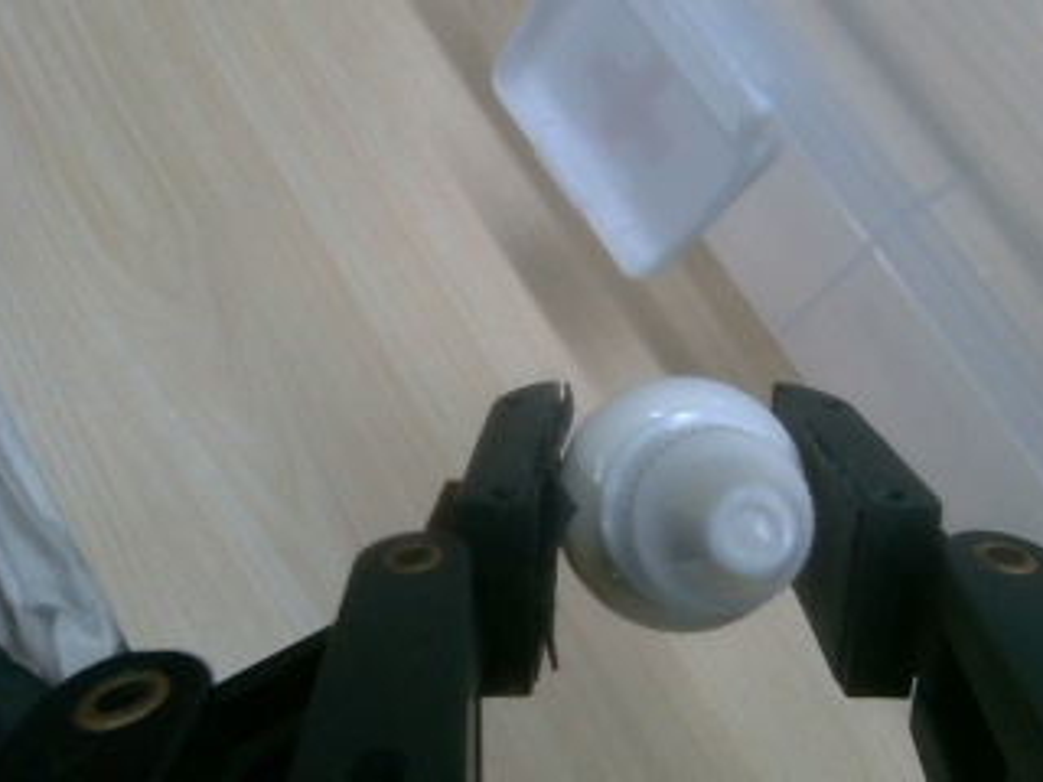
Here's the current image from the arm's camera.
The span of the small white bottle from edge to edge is 1.0 inches.
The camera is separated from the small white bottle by 2.8 inches.
